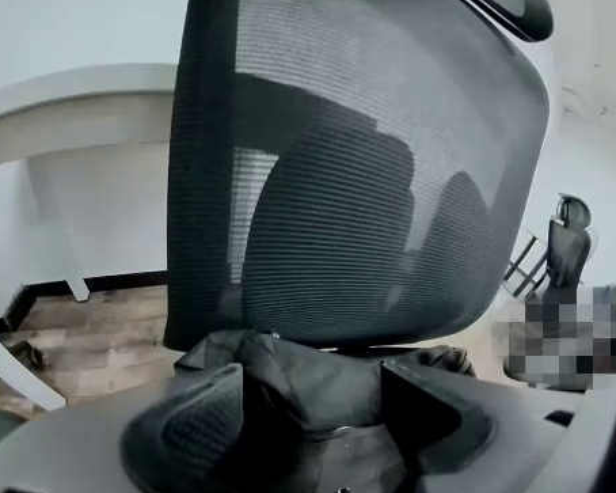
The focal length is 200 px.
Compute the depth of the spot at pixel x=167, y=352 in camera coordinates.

The depth at the spot at pixel x=167, y=352 is 0.532 meters.

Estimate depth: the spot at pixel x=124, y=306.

The spot at pixel x=124, y=306 lies at roughly 0.621 meters from the camera.

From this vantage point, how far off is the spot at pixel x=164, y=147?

The camera sees the spot at pixel x=164, y=147 at a depth of 0.544 meters.

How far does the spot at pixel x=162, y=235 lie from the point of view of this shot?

The spot at pixel x=162, y=235 appears at a camera distance of 0.689 meters.

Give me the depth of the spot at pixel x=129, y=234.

The distance from the camera to the spot at pixel x=129, y=234 comes out to 0.622 meters.

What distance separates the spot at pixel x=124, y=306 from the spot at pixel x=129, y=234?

The straight-line distance between the spot at pixel x=124, y=306 and the spot at pixel x=129, y=234 is 0.282 meters.

